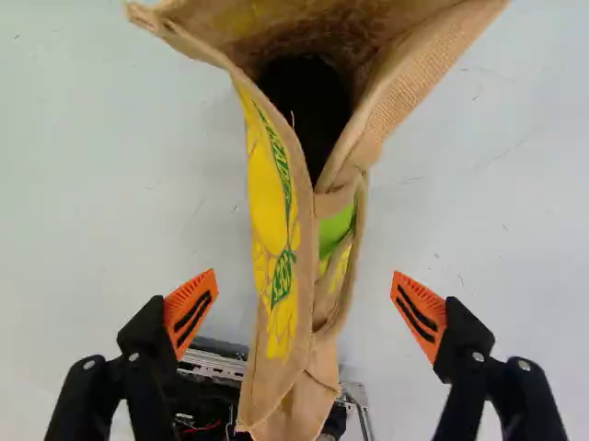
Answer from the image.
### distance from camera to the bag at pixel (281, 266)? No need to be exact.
About 32 cm

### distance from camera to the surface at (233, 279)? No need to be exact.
About 52 cm

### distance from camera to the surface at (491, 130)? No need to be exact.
About 42 cm

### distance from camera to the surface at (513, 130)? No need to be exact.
About 42 cm

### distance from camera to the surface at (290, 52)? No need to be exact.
About 33 cm

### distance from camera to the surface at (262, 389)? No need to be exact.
About 25 cm

